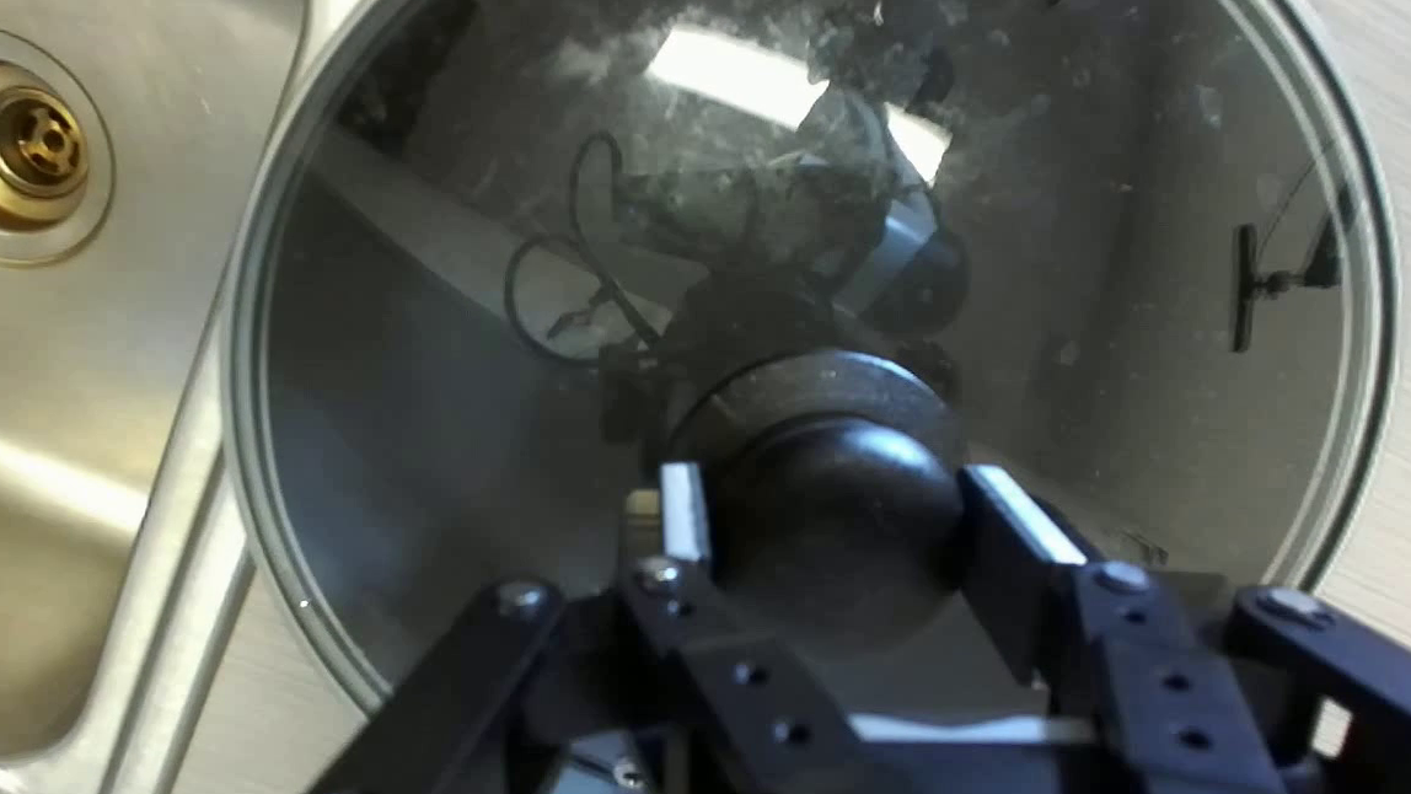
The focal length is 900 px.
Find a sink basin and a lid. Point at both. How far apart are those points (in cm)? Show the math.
Sink basin: pixel (53, 534), depth ≈ 45.2 cm
Lid: pixel (1015, 183), depth ≈ 20.6 cm
Gap across the image ≈ 40.0 cm
Depth gap = 45.2 - 20.6 = 24.6 cm
Total distance = √(gap across the image² + depth gap²) = √(40.0² + 24.6²) = 47.0 cm
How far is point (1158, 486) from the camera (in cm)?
21.5
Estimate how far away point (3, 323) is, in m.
0.46
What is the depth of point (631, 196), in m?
0.20
